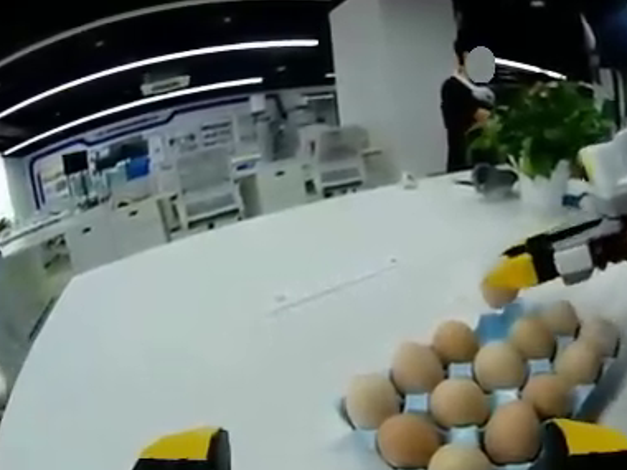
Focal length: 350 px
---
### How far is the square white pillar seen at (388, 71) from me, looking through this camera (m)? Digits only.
3.01

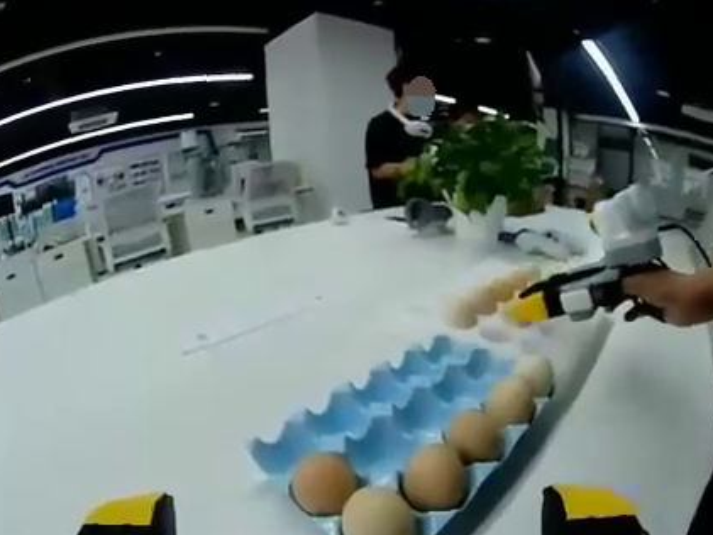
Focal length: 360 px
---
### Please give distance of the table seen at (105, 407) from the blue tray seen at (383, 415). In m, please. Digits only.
0.31

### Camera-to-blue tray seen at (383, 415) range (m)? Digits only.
0.25

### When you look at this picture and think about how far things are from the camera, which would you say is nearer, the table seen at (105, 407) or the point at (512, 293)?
table seen at (105, 407)

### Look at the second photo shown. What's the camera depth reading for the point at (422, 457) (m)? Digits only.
0.19

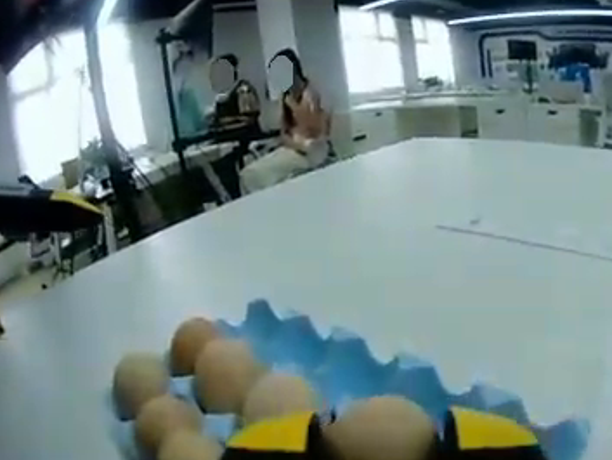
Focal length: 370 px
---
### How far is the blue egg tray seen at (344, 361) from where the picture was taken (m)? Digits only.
0.20

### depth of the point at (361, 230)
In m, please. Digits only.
0.45

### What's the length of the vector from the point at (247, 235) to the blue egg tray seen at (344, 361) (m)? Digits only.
0.35

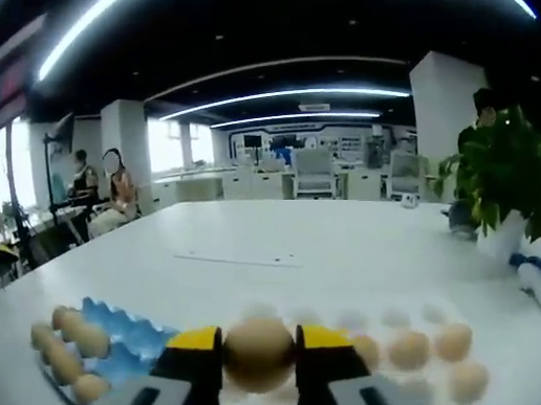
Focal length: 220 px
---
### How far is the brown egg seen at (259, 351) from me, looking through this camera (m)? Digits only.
0.08

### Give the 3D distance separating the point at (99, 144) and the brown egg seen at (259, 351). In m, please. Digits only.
5.39

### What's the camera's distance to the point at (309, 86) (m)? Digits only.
4.26

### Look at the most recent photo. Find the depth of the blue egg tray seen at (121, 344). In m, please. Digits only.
0.15

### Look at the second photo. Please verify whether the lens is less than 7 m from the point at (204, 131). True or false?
True.

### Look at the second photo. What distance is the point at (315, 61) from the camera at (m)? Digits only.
3.01

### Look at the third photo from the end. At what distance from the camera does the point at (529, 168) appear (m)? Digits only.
0.79

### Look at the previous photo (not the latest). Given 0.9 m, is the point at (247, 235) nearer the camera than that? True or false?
True.

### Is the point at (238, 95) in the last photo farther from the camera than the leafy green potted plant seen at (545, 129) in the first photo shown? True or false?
True.

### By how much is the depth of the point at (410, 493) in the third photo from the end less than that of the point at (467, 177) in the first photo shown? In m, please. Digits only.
1.06

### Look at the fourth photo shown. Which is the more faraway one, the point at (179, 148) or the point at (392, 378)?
point at (179, 148)

